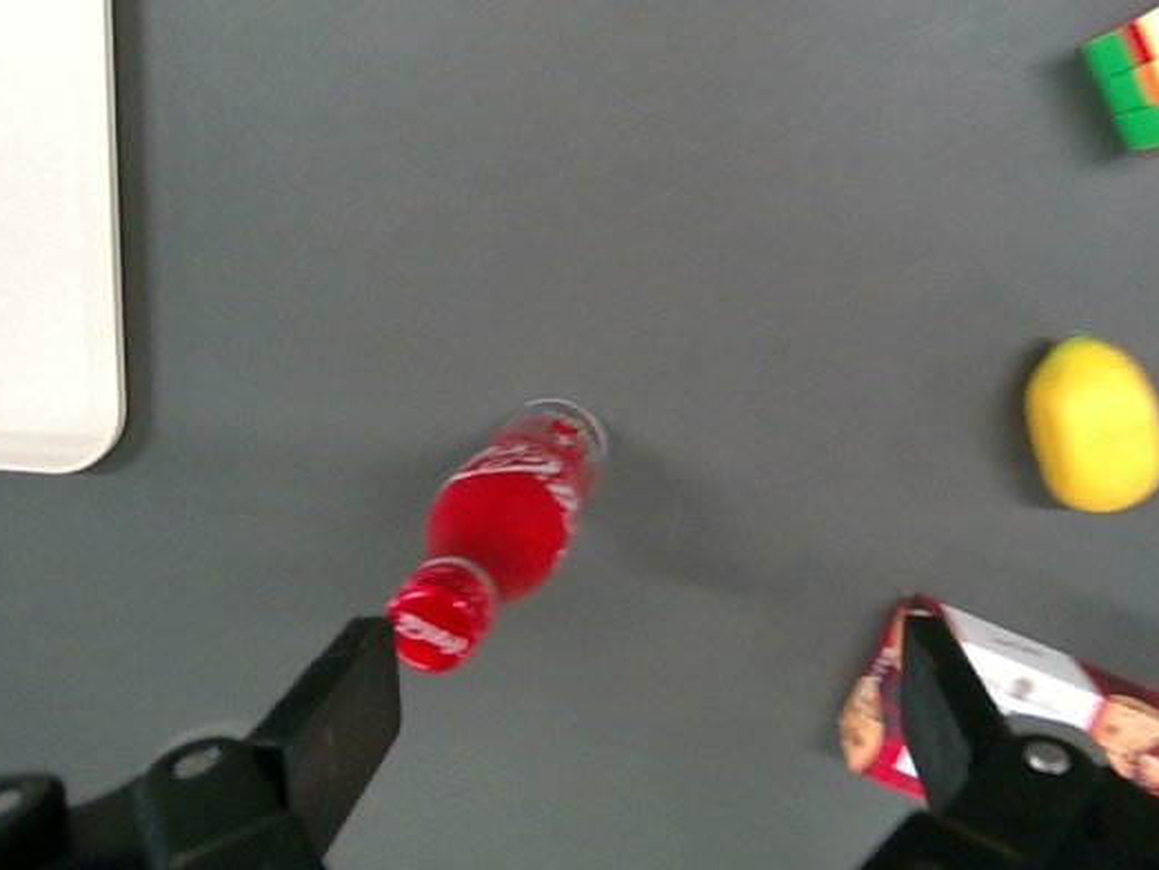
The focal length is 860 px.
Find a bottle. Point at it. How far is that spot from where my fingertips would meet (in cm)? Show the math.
Where the fingertips would meet: pixel (640, 632), depth ≈ 15.5 cm
Bottle: pixel (502, 513), depth ≈ 30.4 cm
Forward = object depth - fingertip depth = 30.4 - 15.5 = 14.9 cm
Right of the fingertips ≈ -5.8 cm
Down from the fingertips ≈ 0.9 cm
Straight-line distance = sqrt(forward^2 + right^2 + down^2) = sqrt(14.9^2 + (-5.8)^2 + 0.9^2) = 16.0 cm
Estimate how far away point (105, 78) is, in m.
0.399
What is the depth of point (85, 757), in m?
0.454
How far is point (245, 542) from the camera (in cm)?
43.6
